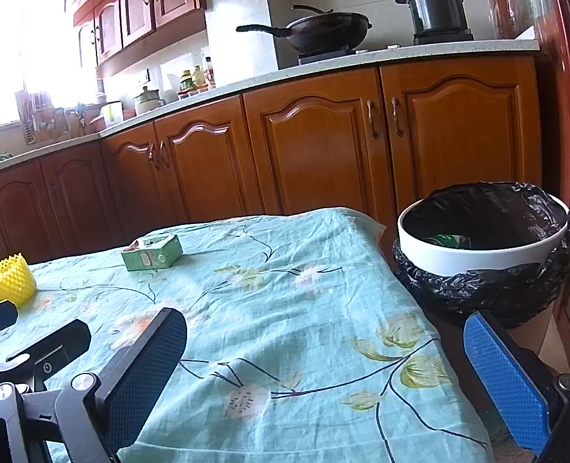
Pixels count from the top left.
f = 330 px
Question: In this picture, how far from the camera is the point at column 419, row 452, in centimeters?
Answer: In camera coordinates, the point at column 419, row 452 has a depth of 13.1 centimeters.

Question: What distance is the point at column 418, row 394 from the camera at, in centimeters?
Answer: The camera is separated from the point at column 418, row 394 by 16.8 centimeters.

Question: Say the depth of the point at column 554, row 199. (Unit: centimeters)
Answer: From the viewpoint of this photo, the point at column 554, row 199 is 29.4 centimeters away.

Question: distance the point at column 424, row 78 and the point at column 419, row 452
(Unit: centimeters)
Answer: Going straight from the point at column 424, row 78 to the point at column 419, row 452 covers 88.7 centimeters.

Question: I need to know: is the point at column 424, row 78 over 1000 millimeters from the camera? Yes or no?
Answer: No.

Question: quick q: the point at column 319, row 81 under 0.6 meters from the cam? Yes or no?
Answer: No.

